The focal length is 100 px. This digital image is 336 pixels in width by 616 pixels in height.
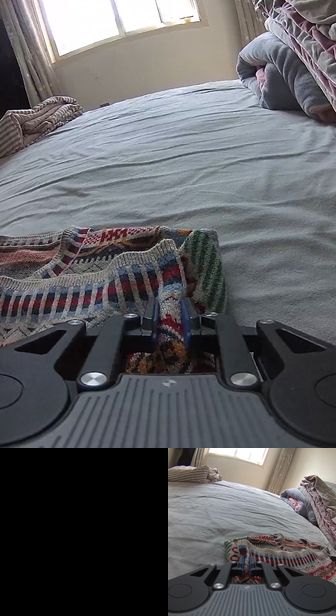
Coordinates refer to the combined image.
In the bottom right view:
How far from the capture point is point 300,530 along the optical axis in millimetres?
490

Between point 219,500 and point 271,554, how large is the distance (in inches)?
14.91

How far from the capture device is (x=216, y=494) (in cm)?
51.3

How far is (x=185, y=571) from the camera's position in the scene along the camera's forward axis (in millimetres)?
129

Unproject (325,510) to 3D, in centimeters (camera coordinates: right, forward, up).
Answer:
(59.0, 59.1, 17.3)

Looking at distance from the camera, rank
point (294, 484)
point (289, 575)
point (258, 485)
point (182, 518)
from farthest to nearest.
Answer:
point (258, 485)
point (294, 484)
point (182, 518)
point (289, 575)

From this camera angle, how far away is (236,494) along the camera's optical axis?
2.089 ft

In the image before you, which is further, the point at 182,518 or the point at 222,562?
the point at 182,518

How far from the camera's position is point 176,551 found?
0.150 meters

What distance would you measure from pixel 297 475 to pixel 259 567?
2.260 m

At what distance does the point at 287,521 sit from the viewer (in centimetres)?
52.6

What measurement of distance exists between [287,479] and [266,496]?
62.49 inches

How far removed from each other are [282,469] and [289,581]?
8.005 ft

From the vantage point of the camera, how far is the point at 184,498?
1.163 ft

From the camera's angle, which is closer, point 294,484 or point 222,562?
point 222,562

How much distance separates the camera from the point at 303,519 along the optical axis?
0.703 meters

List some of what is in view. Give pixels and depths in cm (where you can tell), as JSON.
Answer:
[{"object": "multicoloured patterned knit sweater", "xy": [287, 551]}, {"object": "striped folded blanket", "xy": [190, 474], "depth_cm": 56.6}, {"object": "grey bed", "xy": [209, 510], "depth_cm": 32.8}]

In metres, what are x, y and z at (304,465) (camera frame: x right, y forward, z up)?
(1.130, 1.446, 1.412)
